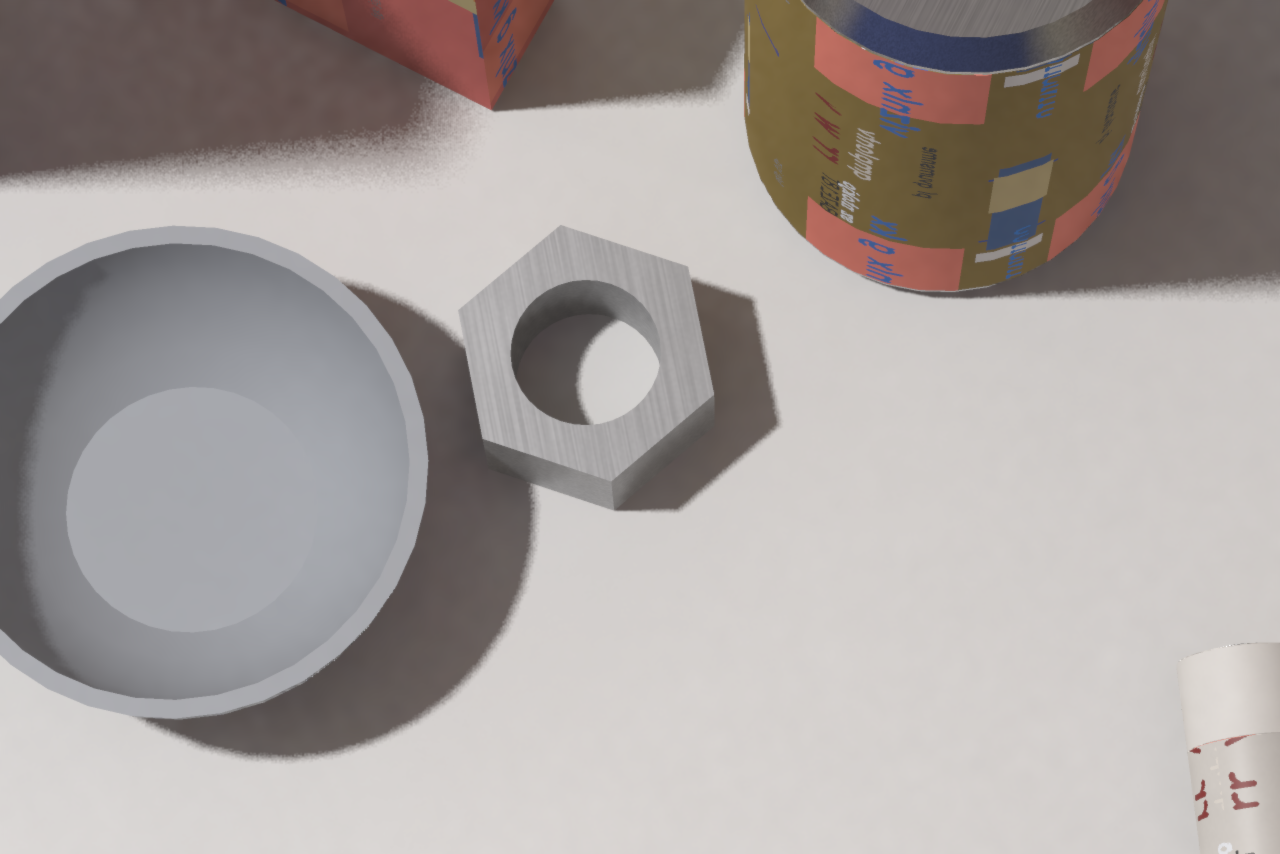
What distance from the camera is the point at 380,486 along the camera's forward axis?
31.98 inches

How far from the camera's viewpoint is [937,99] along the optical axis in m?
0.732

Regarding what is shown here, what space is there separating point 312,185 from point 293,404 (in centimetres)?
4.1

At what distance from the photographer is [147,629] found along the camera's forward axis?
81.7 centimetres

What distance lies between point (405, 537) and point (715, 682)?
0.061m

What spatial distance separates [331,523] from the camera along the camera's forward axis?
32.28 inches

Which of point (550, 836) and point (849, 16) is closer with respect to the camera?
point (849, 16)

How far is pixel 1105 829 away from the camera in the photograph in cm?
81.1

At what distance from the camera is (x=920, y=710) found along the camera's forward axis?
816 millimetres

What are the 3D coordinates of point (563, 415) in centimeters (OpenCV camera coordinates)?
(-1.3, -0.2, 83.0)

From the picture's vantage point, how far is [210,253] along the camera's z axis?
0.809 meters

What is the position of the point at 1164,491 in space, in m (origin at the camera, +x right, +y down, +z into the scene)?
(0.087, 0.011, 0.825)

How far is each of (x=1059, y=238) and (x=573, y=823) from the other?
12.5 cm

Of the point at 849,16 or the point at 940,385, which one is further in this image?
the point at 940,385

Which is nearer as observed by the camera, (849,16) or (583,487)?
(849,16)

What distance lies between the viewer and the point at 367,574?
0.806m

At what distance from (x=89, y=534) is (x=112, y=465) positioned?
12 mm
